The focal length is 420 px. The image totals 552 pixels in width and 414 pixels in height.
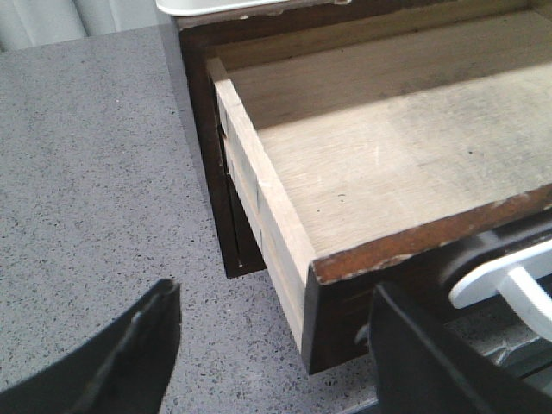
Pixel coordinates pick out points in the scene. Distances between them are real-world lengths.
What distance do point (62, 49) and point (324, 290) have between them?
63.7 centimetres

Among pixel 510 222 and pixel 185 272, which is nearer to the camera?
pixel 510 222

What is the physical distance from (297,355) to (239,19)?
0.223 metres

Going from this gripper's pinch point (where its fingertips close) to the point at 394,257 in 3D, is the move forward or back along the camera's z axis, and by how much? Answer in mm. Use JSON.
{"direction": "forward", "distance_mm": 18}

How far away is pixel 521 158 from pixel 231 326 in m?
0.226

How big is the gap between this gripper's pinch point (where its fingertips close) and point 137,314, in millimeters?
40

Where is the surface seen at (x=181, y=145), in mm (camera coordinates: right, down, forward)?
(-104, -49, 468)

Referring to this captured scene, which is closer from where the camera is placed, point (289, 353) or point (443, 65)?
point (289, 353)

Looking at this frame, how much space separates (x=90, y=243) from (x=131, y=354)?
330 millimetres

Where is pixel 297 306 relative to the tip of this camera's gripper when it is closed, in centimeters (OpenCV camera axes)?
(0.9, 1.3, 5.2)

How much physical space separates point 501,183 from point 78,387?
0.808 feet

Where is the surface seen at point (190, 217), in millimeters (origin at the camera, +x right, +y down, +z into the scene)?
(-80, 26, 394)

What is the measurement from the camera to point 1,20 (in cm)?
60.1

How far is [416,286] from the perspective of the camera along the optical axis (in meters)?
0.153

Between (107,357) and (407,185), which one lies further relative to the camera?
(407,185)

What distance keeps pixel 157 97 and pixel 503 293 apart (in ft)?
1.526

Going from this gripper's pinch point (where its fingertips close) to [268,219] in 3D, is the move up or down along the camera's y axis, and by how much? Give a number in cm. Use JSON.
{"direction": "up", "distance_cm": 2.0}

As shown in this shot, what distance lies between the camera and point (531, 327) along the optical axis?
156 mm

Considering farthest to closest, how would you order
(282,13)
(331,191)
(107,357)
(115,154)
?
(115,154) > (331,191) > (282,13) > (107,357)

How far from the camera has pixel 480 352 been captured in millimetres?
295

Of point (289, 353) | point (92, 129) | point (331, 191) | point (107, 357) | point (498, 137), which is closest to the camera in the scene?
point (107, 357)

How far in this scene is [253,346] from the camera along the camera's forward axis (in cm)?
30.7

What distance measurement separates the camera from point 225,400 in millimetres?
282

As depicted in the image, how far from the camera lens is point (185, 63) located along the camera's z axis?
0.687 feet

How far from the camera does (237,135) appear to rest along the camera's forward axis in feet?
0.662

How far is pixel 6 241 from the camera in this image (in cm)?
38.0

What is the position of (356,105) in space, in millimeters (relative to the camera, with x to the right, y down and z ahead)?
(57, -59, 301)
